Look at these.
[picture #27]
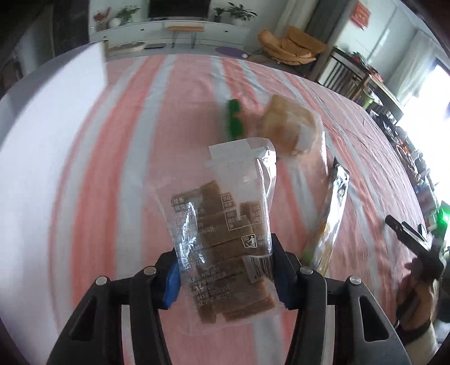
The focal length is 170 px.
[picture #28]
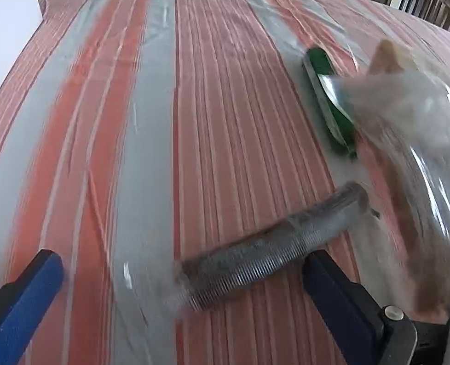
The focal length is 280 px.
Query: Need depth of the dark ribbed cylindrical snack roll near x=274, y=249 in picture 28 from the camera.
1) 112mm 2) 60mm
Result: 1)
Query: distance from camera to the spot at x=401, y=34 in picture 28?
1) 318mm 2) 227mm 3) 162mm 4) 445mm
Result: 1)
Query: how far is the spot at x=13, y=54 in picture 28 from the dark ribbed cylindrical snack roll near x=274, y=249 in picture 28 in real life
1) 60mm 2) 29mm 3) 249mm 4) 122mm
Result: 3)
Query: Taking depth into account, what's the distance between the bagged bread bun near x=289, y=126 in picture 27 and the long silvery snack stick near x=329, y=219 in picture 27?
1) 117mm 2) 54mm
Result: 1)
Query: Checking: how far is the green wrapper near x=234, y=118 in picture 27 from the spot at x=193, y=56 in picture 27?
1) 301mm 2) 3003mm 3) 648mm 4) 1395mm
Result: 1)
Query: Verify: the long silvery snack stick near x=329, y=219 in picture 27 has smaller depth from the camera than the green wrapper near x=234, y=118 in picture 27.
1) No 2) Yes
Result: 2)
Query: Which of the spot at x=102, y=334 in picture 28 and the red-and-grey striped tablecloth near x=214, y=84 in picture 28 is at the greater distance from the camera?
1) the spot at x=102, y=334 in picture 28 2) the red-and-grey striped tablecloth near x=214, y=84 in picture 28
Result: 2)
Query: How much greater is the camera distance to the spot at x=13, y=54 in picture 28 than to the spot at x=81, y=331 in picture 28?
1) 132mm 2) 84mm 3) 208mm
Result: 2)
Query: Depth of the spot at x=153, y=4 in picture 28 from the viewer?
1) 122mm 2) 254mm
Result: 2)
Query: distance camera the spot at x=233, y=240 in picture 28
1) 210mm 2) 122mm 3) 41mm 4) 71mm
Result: 2)
